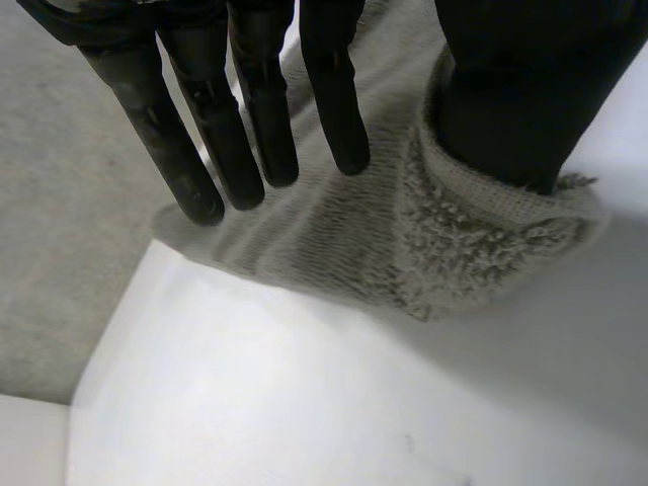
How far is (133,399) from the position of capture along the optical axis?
369mm

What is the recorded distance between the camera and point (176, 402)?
29.2cm

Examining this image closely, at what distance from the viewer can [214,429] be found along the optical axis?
23.7 cm

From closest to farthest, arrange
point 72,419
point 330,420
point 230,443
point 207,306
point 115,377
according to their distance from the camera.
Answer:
point 330,420 → point 230,443 → point 207,306 → point 115,377 → point 72,419

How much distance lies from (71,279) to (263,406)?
499 millimetres

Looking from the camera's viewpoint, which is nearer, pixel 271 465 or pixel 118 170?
pixel 271 465

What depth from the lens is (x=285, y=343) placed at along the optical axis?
220 millimetres

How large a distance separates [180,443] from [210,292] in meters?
0.118

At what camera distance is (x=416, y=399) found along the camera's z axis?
0.145m

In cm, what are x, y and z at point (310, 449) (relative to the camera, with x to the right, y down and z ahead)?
(-0.6, 8.8, 17.2)

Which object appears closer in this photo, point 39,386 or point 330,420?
point 330,420

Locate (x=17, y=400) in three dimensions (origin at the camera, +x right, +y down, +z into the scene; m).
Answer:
(-0.427, 0.214, 0.548)

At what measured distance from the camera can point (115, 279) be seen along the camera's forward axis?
60.5 cm

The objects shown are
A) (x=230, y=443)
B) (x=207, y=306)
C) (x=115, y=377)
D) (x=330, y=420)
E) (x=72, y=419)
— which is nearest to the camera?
(x=330, y=420)

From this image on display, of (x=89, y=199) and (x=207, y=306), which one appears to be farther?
(x=89, y=199)

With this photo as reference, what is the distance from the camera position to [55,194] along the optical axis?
0.545 meters

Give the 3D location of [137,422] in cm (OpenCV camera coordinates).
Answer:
(-16.0, 15.1, 33.6)

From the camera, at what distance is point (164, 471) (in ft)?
0.863

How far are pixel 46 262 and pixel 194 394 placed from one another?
0.421 m

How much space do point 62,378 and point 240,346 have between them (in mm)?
501

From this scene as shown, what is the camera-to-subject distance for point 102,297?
23.65 inches

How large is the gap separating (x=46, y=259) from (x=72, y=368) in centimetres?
17.3

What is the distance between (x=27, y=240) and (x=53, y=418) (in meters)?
0.249
